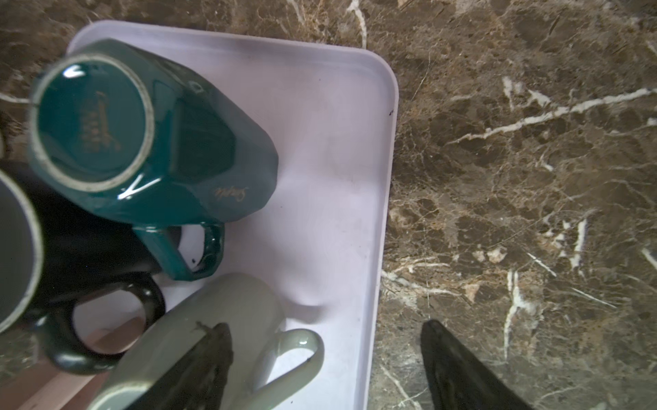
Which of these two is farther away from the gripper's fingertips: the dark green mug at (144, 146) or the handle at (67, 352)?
the handle
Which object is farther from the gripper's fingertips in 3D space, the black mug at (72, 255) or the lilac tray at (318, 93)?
the lilac tray
